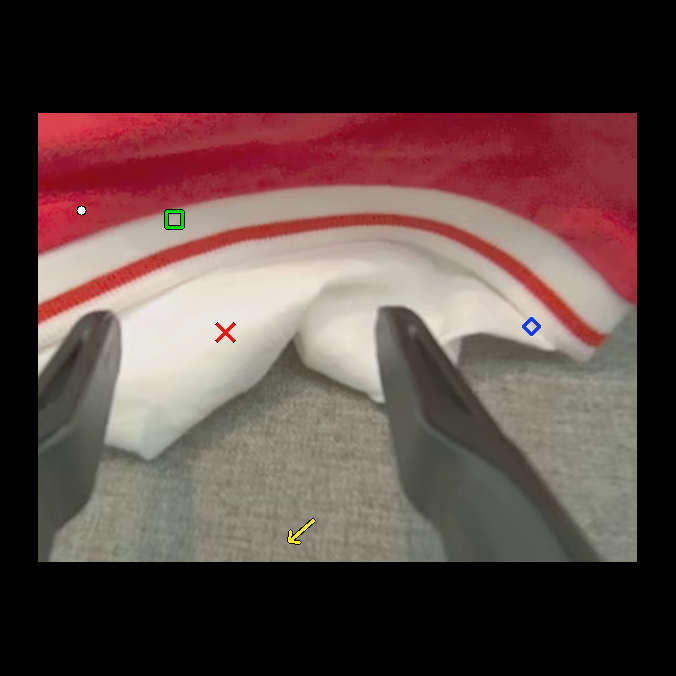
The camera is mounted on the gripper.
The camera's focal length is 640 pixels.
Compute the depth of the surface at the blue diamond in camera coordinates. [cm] 13.5 centimetres.
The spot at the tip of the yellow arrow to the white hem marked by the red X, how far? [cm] 4.0 centimetres.
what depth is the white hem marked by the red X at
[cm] 12.3 centimetres.
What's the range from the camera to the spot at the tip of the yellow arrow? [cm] 12.1 centimetres.
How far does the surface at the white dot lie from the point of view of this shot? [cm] 11.8 centimetres.
